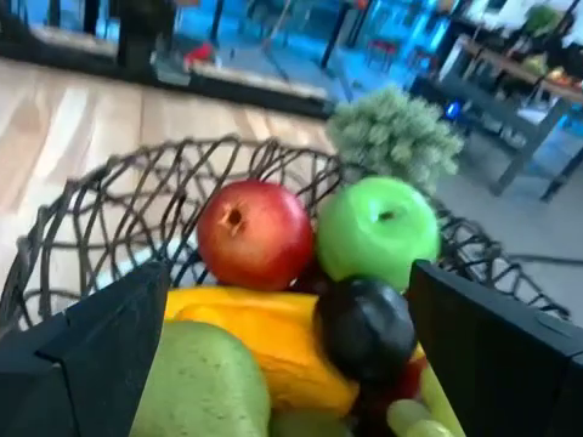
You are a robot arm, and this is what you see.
From where this photo was taken, how far away is the spot at 323,61? 413.4 centimeters
Depth of the red apple at 252,231 from the viewer? 24.1 centimeters
I'm trying to figure out if the dark round fruit at 366,322 or the spot at 147,30 is closer to the camera. Which? The dark round fruit at 366,322
What's the spatial distance between the red apple at 252,231 and the dark round fruit at 366,322? 8.5 centimeters
Next, the distance between the spot at 188,291 and the spot at 147,30. 48.2 centimeters
How far is the spot at 188,291 from where the picture was taken? 24.3 centimeters
what depth is the spot at 222,160 at 49.3 centimeters
